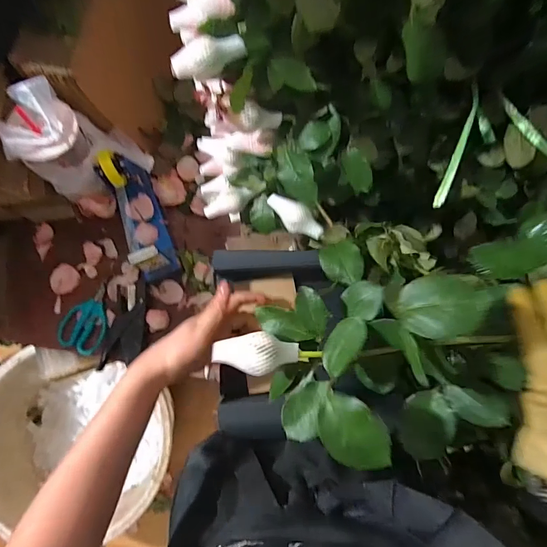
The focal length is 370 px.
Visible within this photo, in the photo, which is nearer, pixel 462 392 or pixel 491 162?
pixel 462 392

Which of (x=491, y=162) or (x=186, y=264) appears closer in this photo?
(x=491, y=162)

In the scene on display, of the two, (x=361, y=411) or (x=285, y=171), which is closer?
(x=361, y=411)

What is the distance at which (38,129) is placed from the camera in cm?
47.9

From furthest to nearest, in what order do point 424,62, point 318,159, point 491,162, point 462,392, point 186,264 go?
point 186,264
point 491,162
point 318,159
point 462,392
point 424,62

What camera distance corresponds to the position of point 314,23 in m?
0.284

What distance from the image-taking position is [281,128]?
0.454 meters

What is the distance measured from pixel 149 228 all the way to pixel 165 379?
0.303 m

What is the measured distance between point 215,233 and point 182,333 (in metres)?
0.289

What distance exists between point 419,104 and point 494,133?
9.5cm

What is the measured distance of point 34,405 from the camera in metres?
1.257

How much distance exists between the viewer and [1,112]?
0.485 m

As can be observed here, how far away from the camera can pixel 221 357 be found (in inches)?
13.42

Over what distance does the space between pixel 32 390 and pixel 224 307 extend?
111.3 cm

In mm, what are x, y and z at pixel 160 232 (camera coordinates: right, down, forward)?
(-185, -68, 615)

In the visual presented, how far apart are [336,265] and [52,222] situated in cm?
51.8

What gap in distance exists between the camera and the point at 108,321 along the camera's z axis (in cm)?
60.9

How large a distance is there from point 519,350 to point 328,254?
0.656 feet

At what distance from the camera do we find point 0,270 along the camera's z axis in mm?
634

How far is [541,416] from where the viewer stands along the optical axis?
335mm

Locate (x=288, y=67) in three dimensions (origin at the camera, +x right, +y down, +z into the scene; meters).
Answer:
(0.015, -0.197, 0.359)

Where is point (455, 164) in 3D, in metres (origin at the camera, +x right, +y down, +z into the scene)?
(0.207, -0.124, 0.425)

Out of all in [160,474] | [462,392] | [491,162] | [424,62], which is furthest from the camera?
[160,474]
